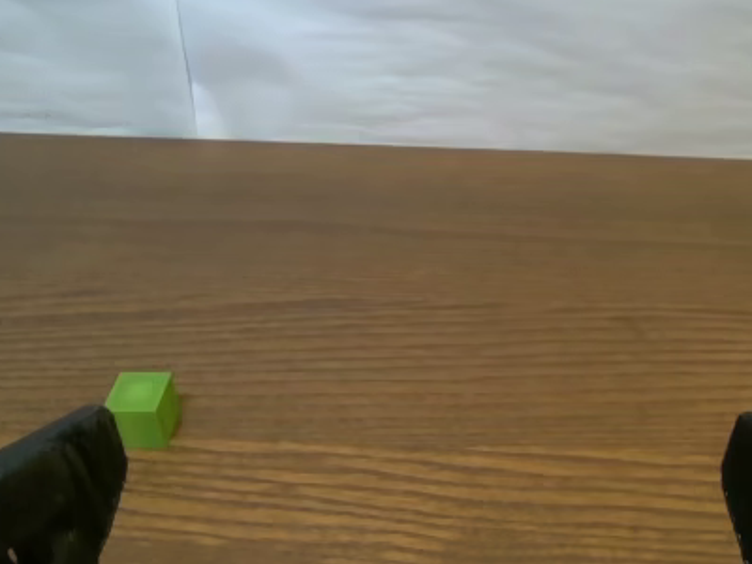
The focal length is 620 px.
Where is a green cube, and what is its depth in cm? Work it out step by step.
Pixel: (143, 408)
Edges: (142, 373), (142, 448)
Apparent size = 448 − 373 = 75 px
True size ≈ 3.7 cm
Depth = focal length × true size ÷ apparent size = 620 × 3.7 ÷ 75 = 30.6 cm
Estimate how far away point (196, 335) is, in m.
0.38
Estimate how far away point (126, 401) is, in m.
0.30
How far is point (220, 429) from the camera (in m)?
0.32
